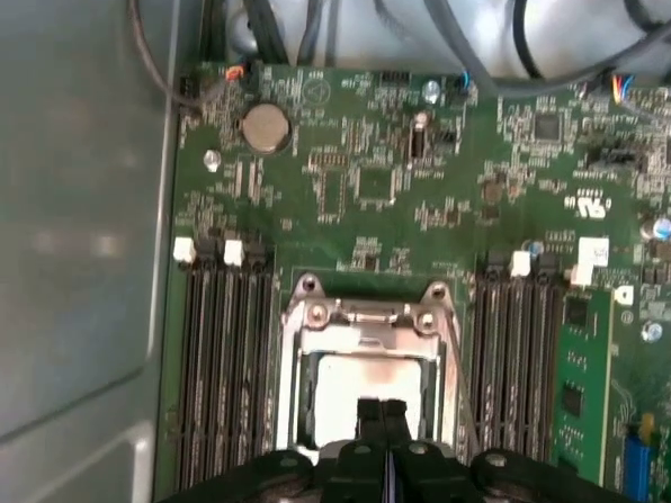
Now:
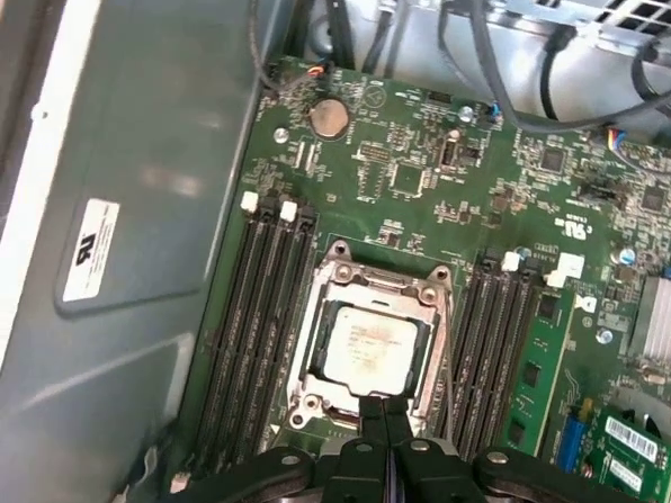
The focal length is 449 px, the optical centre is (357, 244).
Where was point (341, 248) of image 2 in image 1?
[310, 283]
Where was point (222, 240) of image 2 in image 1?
[165, 299]
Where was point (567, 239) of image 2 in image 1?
[584, 220]
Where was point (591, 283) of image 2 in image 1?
[623, 268]
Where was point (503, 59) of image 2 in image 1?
[465, 17]
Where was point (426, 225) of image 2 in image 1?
[408, 236]
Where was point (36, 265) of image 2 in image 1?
out of view
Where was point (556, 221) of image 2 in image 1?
[566, 201]
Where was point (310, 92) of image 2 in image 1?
[237, 101]
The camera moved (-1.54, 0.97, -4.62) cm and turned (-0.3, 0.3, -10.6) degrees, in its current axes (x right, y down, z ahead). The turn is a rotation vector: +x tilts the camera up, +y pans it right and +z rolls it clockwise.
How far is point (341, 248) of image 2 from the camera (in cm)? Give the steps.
In image 1: (310, 283)
Lens distortion: small
Corrected for the turn = (310, 283) rotated by (0.3, -0.3, 10.6) degrees = (301, 271)
Parallax in x = 301 − 341 = -40 px
Pixels from centre = 301 − 357 = -56 px
Depth = (focal length × move right − pixels from centre × move ahead) ÷ parallax = (449 × (-1.54) − (-56) × (-4.62)) ÷ (-40) = (-691.46 − 258.72) ÷ (-40) = -950.18 ÷ (-40) = 23.8 cm
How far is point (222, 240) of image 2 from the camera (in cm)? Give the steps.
In image 1: (165, 299)
Lens distortion: small
Corrected for the turn = (165, 299) rotated by (0.3, -0.3, 10.6) degrees = (156, 260)
Parallax in x = 156 − 222 = -66 px
Pixels from centre = 156 − 357 = -201 px
Depth = (focal length × move right − pixels from centre × move ahead) ÷ parallax = (449 × (-1.54) − (-201) × (-4.62)) ÷ (-66) = (-691.46 − 928.62) ÷ (-66) = -1620.08 ÷ (-66) = 24.5 cm
